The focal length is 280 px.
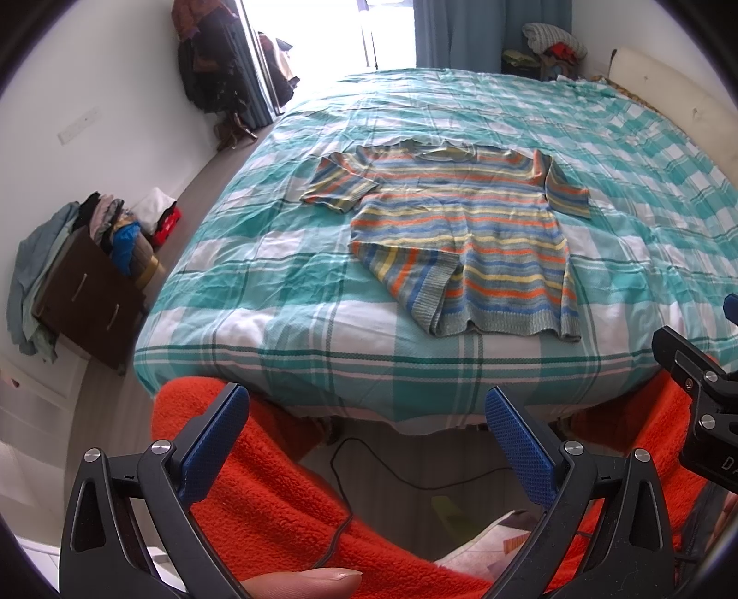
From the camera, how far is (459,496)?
1.900ft

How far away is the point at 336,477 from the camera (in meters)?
0.655

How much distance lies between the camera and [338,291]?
0.371 metres

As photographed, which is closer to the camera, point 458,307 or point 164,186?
point 458,307

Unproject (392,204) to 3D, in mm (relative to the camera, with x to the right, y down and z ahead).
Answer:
(47, -174, 471)

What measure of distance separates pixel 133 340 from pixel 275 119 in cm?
236.3

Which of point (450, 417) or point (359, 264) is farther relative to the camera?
point (359, 264)

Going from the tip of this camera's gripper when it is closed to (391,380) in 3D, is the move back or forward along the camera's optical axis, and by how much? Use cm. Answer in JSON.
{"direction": "forward", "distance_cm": 17.7}

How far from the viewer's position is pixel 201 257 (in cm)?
48.7

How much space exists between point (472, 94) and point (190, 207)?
1.810 meters

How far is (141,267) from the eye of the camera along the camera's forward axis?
115.7 cm

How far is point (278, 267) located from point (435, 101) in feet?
2.888

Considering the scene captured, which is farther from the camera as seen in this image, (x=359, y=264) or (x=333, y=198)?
(x=333, y=198)

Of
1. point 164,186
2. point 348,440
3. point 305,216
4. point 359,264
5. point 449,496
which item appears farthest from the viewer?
point 164,186

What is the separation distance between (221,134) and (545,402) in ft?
9.433

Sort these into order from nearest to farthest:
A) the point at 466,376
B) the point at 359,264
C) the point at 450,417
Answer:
1. the point at 466,376
2. the point at 450,417
3. the point at 359,264

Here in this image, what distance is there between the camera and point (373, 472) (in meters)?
0.651

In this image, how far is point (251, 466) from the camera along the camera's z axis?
9.43 inches

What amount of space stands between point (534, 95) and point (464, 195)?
1.167 meters

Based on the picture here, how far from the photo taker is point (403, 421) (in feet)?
1.114

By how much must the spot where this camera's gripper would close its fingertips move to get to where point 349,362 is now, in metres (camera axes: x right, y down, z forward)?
(-0.017, 0.029, 0.183)

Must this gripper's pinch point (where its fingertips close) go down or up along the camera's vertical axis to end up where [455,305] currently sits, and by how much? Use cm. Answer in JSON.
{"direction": "up", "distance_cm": 3.4}

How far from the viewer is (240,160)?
73.42 inches

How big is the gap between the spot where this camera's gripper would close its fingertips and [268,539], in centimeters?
19.4

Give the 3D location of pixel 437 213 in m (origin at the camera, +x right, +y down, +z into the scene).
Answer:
(0.116, -0.149, 0.436)

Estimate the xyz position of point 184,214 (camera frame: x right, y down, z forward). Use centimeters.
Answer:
(-121.6, -60.9, 156.3)

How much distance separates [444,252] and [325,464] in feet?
2.063
